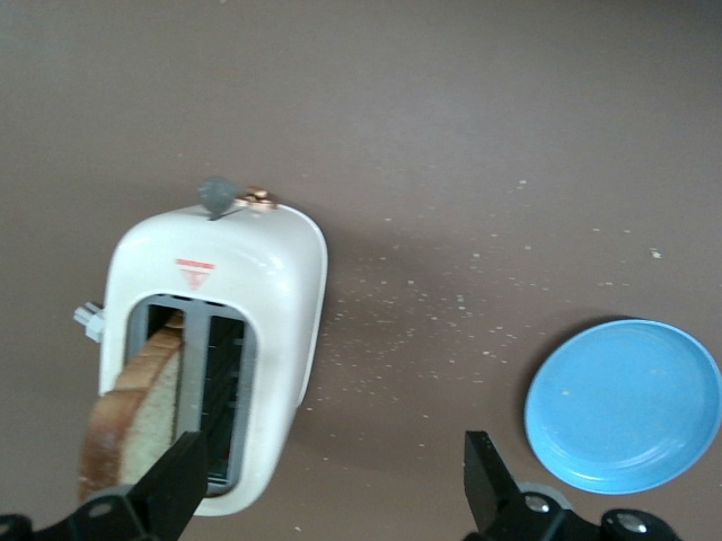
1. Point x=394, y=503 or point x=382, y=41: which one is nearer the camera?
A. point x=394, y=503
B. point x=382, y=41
B.
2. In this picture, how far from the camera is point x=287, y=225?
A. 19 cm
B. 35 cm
B.
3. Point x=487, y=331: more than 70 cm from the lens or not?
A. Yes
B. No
B.
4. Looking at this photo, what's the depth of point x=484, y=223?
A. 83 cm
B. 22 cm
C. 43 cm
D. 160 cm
C.
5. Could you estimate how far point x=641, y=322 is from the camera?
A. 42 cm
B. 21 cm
A.
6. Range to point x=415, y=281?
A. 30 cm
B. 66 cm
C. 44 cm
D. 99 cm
C.
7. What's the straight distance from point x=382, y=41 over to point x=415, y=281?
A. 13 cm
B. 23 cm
B.
